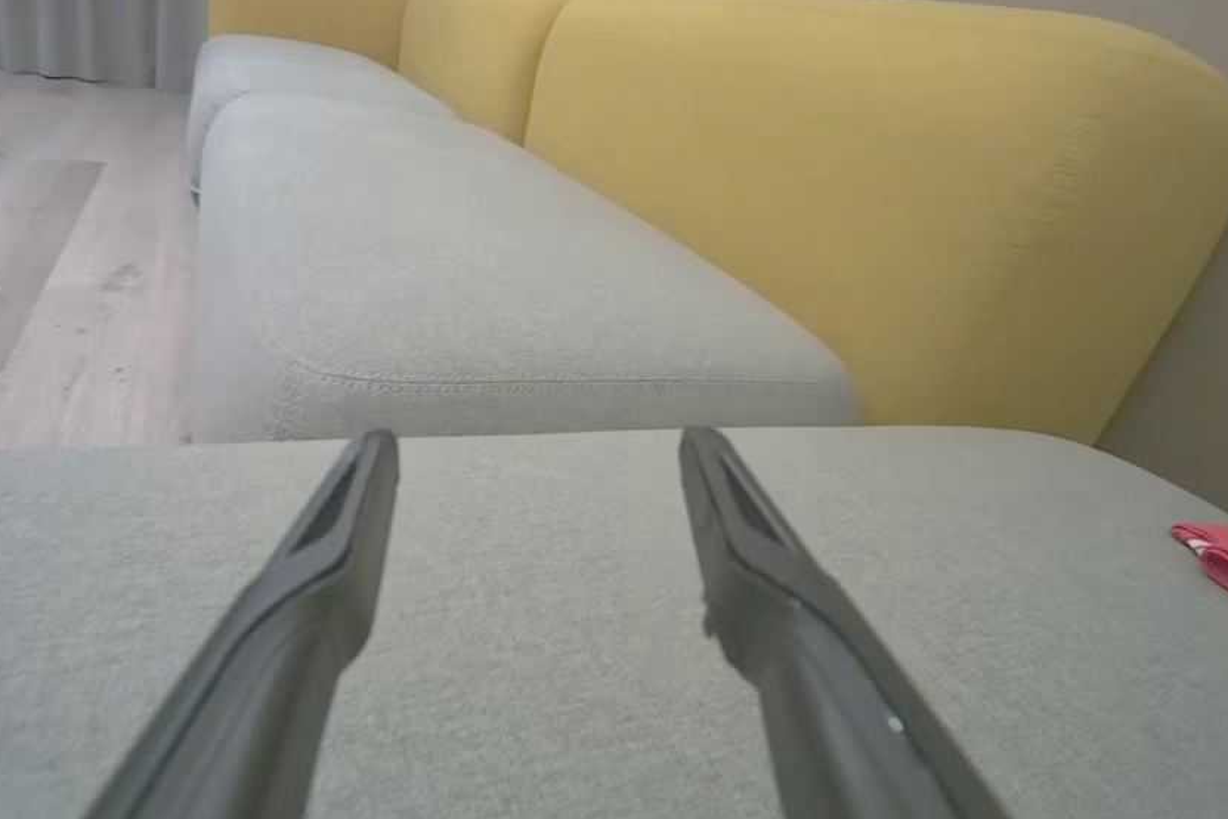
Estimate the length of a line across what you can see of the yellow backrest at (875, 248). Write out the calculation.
Real span ≈ 43.0 cm
Edge pixels: (862, 396), (898, 0)
Apparent span = √((898 − 862)² + (396 − 0)²) = 398 px
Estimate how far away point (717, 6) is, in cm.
100.6
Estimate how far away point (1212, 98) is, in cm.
61.6
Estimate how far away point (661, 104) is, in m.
1.070
